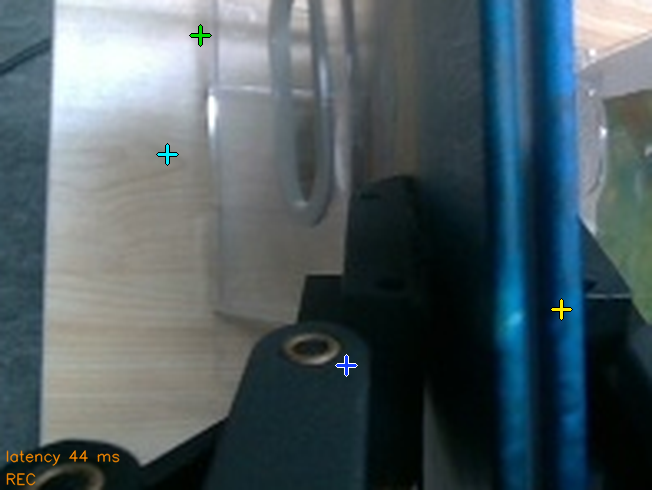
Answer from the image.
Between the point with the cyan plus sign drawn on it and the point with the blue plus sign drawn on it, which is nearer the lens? the point with the blue plus sign drawn on it
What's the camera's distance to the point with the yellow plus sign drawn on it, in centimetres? roughly 6.5 cm
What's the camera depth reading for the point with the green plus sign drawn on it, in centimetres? roughly 32.7 cm
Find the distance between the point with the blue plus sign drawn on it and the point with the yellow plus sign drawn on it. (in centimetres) roughly 2.2 cm
